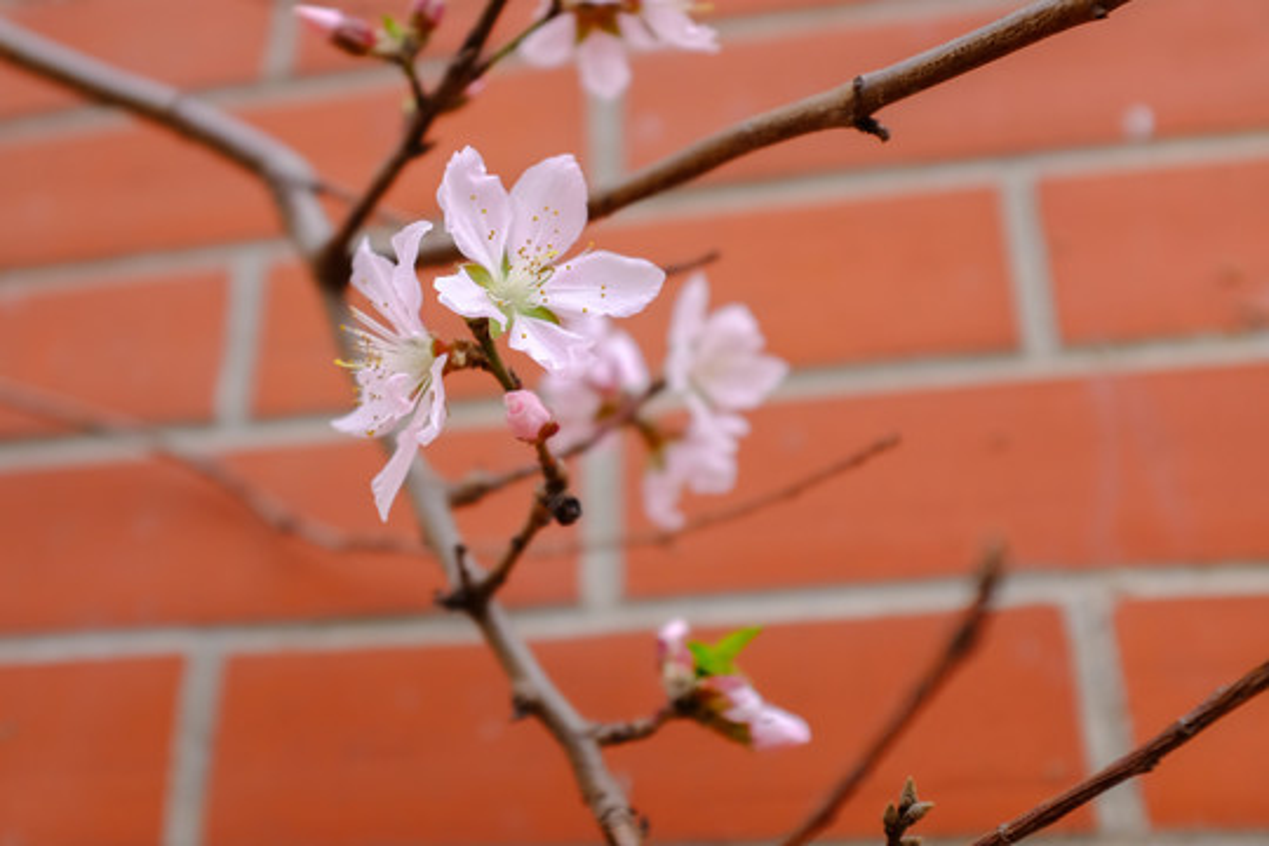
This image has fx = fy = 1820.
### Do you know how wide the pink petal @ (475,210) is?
1.0 cm

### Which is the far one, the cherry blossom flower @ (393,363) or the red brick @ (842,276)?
the red brick

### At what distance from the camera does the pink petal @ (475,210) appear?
27.7 cm

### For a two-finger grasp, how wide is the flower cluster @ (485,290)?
5.1 cm

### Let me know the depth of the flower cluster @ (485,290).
27.3 cm

